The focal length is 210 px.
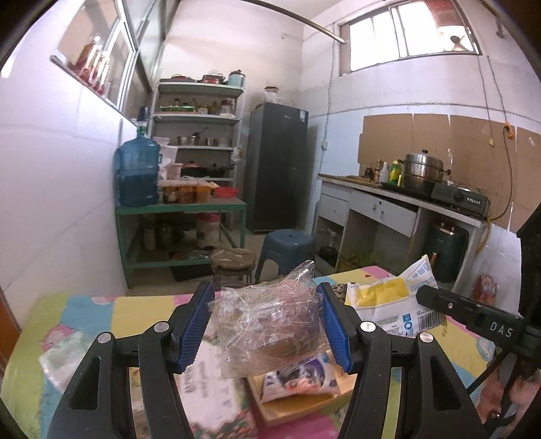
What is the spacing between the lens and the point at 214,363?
196 millimetres

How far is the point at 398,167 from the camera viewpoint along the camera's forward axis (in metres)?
1.34

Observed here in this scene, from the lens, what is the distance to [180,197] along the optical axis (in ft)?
3.82

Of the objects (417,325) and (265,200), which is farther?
(265,200)

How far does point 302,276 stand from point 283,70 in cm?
329.4

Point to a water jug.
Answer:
(137, 176)

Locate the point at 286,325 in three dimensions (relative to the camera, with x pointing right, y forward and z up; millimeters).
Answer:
(9, 95, -47)

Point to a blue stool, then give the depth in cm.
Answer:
[287, 243], 117.3 cm

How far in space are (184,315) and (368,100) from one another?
2231mm

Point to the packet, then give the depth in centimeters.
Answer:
(392,304), 16.5 centimeters

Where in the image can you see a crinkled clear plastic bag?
(267,324)

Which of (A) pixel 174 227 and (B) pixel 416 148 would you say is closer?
(B) pixel 416 148

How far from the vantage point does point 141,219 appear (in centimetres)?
172.9

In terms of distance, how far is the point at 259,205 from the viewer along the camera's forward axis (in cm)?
233.3

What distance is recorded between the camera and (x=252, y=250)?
201.9cm

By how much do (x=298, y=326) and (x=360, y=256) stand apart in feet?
4.60

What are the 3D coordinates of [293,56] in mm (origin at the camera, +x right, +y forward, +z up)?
(406, 2353, 2693)

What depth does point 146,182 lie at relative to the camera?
1.07 meters

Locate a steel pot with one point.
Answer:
(423, 172)

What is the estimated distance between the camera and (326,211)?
1.52 metres

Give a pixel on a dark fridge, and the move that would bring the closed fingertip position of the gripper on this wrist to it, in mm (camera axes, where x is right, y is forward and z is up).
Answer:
(276, 165), offset (98, 2121, 761)

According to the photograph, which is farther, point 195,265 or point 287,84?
point 287,84

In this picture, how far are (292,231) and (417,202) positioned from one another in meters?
0.81
